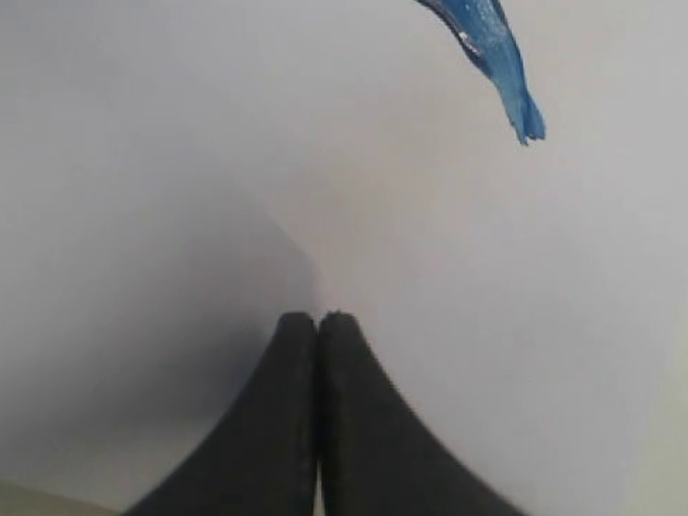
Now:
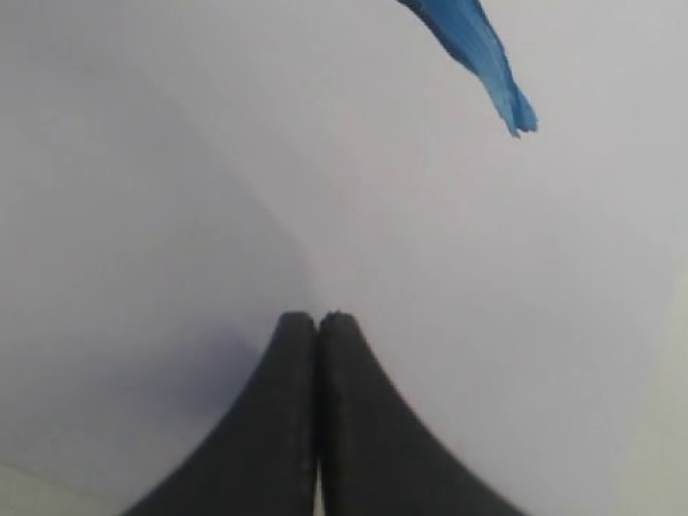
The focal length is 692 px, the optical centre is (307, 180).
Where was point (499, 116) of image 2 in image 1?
[510, 123]
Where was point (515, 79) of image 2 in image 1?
[528, 87]
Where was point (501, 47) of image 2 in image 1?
[512, 53]
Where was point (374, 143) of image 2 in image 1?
[381, 148]
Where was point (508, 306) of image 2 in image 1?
[515, 316]
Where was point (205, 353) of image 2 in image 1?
[205, 357]
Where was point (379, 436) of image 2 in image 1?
on the gripper
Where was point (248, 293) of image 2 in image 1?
[251, 298]
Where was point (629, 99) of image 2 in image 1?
[642, 108]
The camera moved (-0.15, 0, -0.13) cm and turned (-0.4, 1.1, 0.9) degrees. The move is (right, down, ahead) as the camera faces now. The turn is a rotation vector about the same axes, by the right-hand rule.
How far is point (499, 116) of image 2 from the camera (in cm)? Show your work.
Match in image 1: (510, 123)
Lens distortion: small
With the camera's turn undone = (510, 123) rotated by (0.4, -1.1, -0.9) degrees = (495, 115)
Shift in x = 495 - 499 = -4 px, too small to triangulate
Depth by eye ≈ 15.8 cm
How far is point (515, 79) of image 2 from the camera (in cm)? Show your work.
Match in image 1: (528, 87)
Lens distortion: small
With the camera's turn undone = (528, 87) rotated by (0.4, -1.1, -0.9) degrees = (512, 79)
Shift in x = 512 - 515 = -3 px, too small to triangulate
Depth by eye ≈ 16.2 cm
